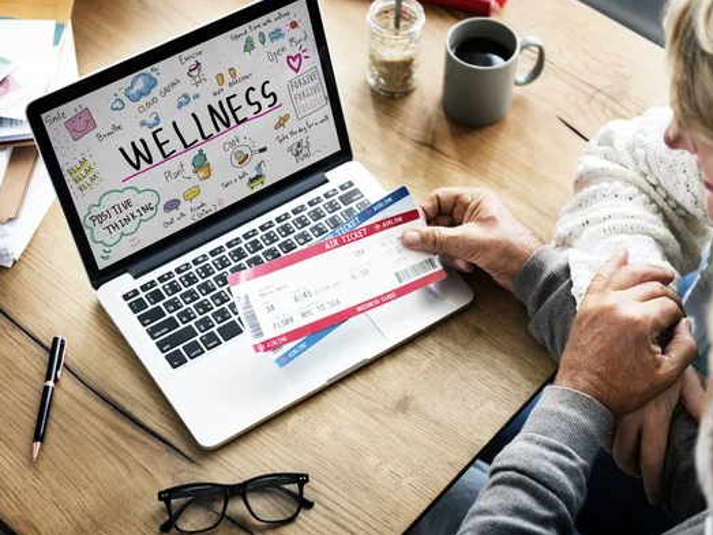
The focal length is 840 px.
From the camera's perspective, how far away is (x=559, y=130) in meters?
1.20

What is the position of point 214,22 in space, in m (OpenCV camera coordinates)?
(-0.16, -0.28, 0.95)

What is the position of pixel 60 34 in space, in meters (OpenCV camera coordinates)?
(-0.42, -0.33, 1.21)

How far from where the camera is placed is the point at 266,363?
97 centimetres

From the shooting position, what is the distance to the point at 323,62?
1041 mm

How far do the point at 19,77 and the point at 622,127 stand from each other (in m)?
0.81

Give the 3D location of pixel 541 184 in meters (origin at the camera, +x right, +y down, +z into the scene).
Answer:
(0.25, -0.11, 1.14)

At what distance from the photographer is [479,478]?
116 cm

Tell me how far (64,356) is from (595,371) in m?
0.62

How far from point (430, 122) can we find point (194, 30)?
39 cm

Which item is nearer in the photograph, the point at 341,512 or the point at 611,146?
the point at 341,512

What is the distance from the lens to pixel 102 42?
1265 mm

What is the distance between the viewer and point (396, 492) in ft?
2.96

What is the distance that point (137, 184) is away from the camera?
99cm

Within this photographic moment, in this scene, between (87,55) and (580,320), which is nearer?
(580,320)

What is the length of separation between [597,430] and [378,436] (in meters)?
0.24

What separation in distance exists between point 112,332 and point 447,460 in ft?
1.41

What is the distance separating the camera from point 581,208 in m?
1.07

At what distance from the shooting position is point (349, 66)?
126 cm

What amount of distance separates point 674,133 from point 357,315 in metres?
0.42

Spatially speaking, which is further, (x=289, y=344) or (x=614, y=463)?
(x=614, y=463)
